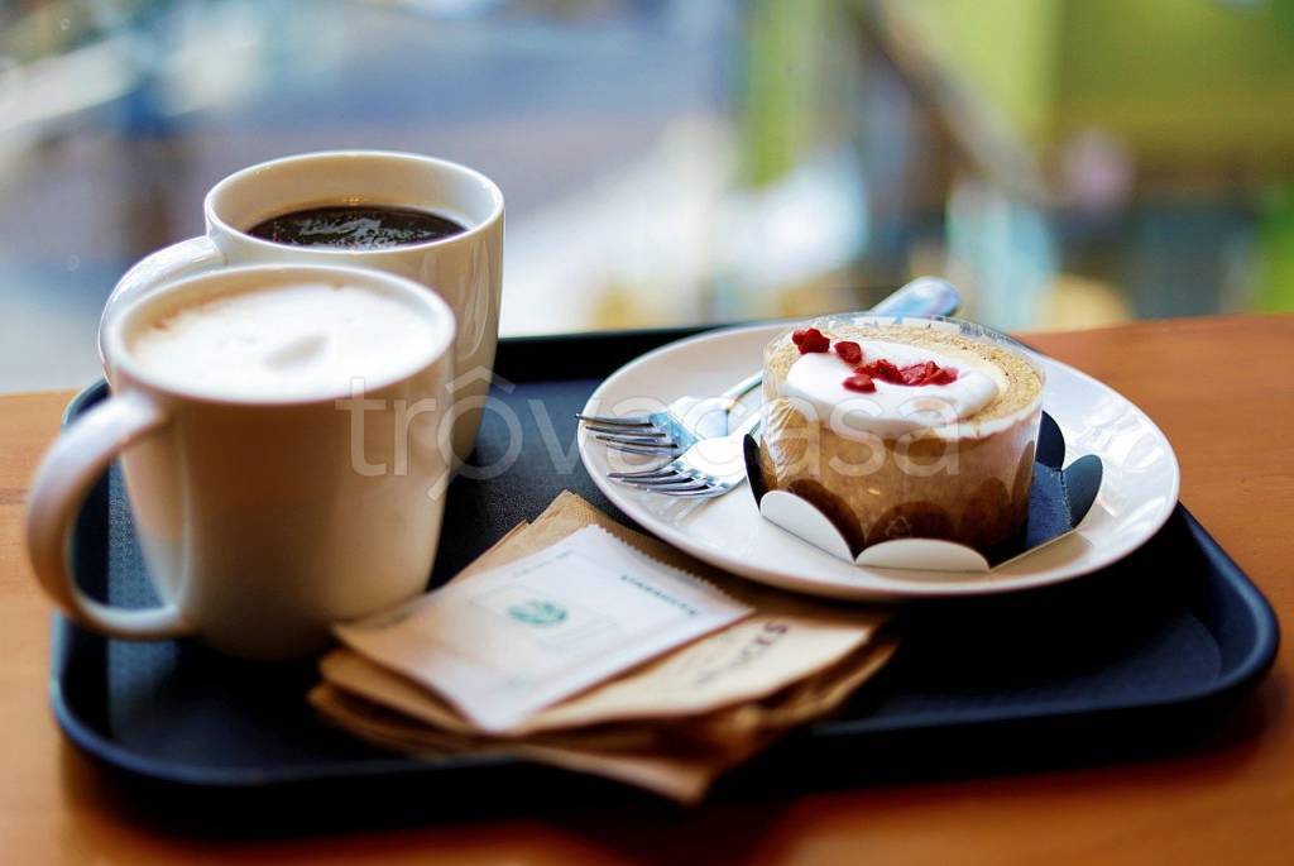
### Which is farther out, the cream colored mug at (x=260, y=475) or the metal fork at (x=715, y=410)?
metal fork

### More than 9cm wide: is that true of the cream colored mug at (x=260, y=475)?
yes

### How long is the white round plate from one end to the other? Report lengths in cm. No need to be exact. Digits only.
19

### Estimate the physical length of the black serving tray from the picture. Report lengths in cm. No need to be exact. Digits only.
33

### For the log: distance between the brown paper napkin at (x=647, y=699) and the metal fork at (x=715, y=410)? Report lengths in cm. No need to be exact. Digits only.
19

